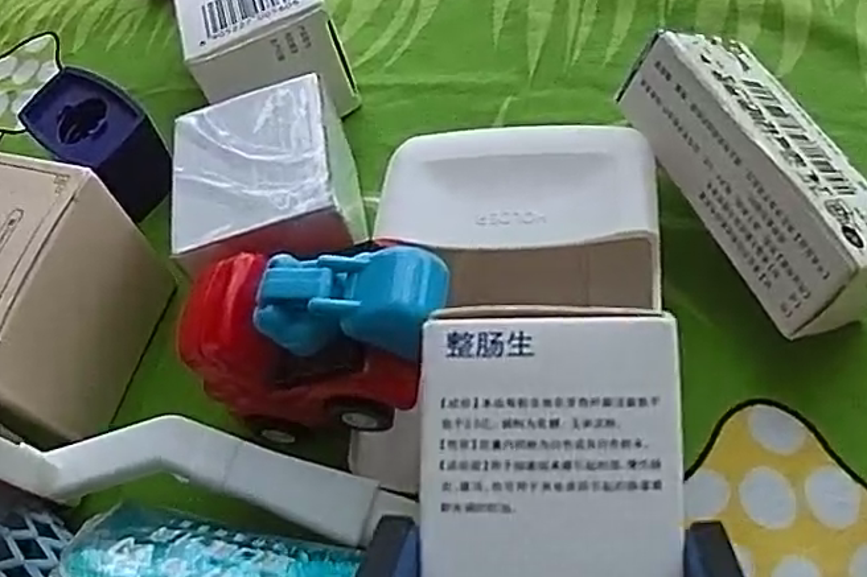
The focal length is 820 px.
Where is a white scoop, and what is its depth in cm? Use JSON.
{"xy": [147, 464], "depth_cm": 14.7}
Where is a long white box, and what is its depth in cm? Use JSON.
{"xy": [768, 180], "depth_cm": 15.9}
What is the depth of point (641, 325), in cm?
12.1
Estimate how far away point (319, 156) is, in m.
0.171
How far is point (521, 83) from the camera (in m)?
0.221
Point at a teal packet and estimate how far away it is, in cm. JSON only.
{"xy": [200, 576], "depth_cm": 13.1}
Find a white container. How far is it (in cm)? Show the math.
Pixel: (524, 219)
Endpoints: (374, 219), (657, 217)
Span in the image = √((657 - 374)² + (219 - 217)²) = 283 px
Real span ≈ 6.1 cm
Depth = focal length · real span / span in the image = 820 · 6.1 / 283 = 17.7 cm
